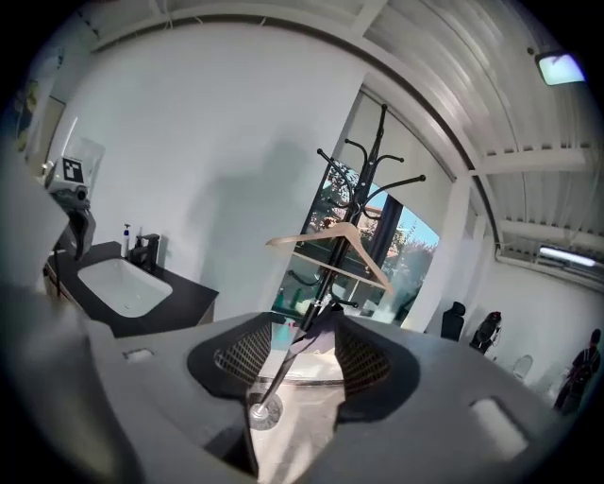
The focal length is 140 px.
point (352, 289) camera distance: 117.6cm.
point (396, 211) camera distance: 106.2cm.
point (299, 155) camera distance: 64.8cm.
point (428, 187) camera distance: 109.0cm.
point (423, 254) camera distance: 123.5cm.
